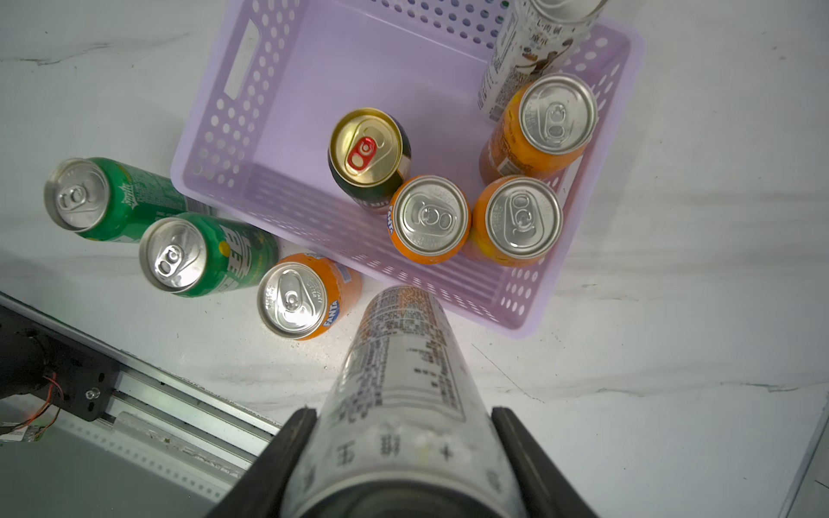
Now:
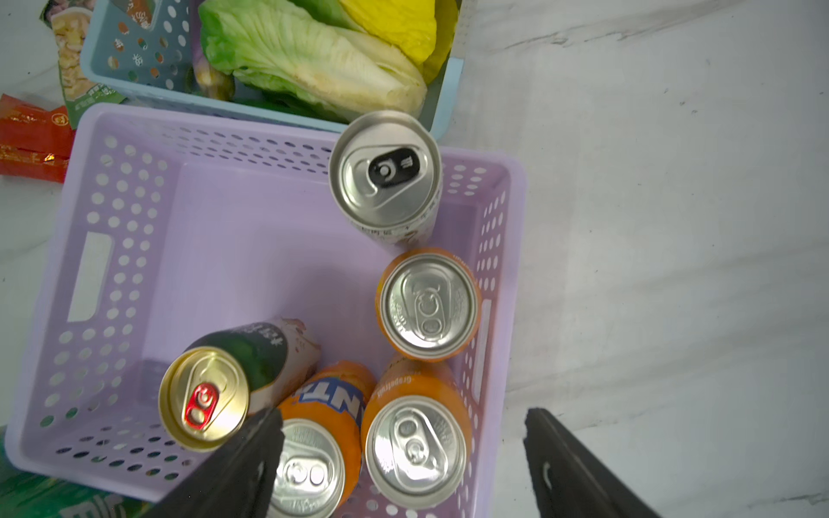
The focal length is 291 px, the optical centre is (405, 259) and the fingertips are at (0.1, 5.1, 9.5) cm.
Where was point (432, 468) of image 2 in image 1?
[532, 235]
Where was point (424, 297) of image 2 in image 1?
[555, 108]
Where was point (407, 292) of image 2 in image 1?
[542, 102]
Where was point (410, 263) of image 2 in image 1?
[550, 80]
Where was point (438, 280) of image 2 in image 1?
[568, 99]
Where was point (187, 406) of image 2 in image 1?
[350, 153]
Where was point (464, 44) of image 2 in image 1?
out of view
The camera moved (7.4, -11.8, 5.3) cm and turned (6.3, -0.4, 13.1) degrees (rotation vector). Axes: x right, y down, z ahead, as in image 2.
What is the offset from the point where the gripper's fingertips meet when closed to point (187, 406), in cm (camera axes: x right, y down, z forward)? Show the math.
Same point in image 1: (350, 153)
Lens distortion: small, but non-square pixels can throw off triangulation
Depth by eye ≈ 16.6 cm
Right of the camera ≈ -12.4 cm
Down from the camera ≈ 7.9 cm
Offset = (right, down, depth) − fingertips = (-12.4, 7.9, 16.6) − (0.1, 5.1, 9.5) = (-12.5, 2.8, 7.1) cm
Is that point where the fingertips would close? no
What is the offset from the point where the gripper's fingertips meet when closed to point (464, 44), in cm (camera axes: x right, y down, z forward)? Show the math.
Same point in image 1: out of view, so can't triangulate
Depth by eye ≈ 20.7 cm
Right of the camera ≈ 4.3 cm
Down from the camera ≈ -14.3 cm
Offset = (right, down, depth) − fingertips = (4.3, -14.3, 20.7) − (0.1, 5.1, 9.5) = (4.2, -19.4, 11.2) cm
Is that point where the fingertips would close? no
